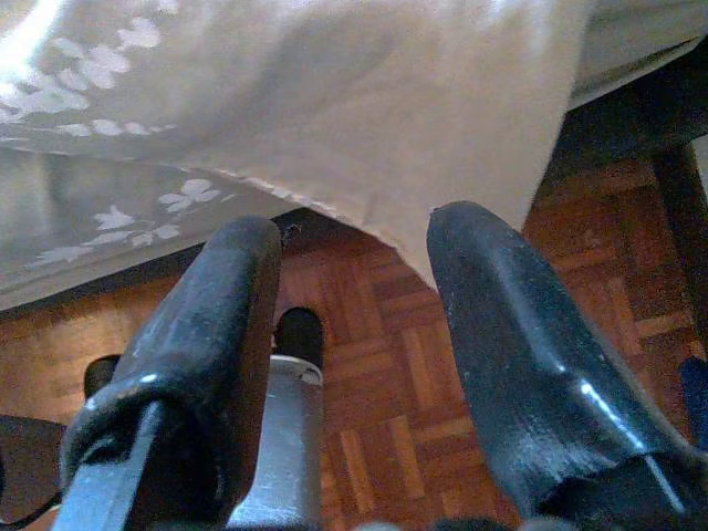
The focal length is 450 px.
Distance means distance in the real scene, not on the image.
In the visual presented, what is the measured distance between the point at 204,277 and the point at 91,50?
14.2cm

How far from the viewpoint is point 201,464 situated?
0.197ft

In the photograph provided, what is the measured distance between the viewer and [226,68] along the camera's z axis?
17.2cm

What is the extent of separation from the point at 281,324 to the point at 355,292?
13.0 centimetres

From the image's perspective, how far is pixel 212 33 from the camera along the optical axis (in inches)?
6.39

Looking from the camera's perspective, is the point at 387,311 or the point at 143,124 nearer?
the point at 143,124

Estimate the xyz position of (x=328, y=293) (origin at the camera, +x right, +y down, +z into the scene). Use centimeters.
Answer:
(-3.9, 5.8, 72.6)

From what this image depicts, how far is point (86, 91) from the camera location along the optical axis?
0.174 m

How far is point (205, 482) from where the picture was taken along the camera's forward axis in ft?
0.202

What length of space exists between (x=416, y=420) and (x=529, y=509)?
69.6 cm

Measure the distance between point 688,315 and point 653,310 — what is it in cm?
5.6

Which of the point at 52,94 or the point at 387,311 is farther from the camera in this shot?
the point at 387,311

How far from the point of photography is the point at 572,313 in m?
0.062

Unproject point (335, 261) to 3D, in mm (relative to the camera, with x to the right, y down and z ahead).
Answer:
(-27, 6, 727)

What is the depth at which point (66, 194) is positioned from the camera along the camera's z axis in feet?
0.814

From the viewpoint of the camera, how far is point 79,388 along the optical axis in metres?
0.666

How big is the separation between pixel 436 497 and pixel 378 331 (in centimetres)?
27.8

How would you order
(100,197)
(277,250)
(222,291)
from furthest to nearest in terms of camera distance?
1. (100,197)
2. (277,250)
3. (222,291)

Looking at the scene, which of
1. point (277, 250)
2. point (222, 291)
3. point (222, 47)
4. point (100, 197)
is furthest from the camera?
point (100, 197)

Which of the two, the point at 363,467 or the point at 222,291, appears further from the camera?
the point at 363,467

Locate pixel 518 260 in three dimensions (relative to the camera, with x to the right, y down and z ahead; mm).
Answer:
(26, 0, 70)

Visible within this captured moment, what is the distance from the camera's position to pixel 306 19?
158mm

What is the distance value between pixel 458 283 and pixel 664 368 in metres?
0.814
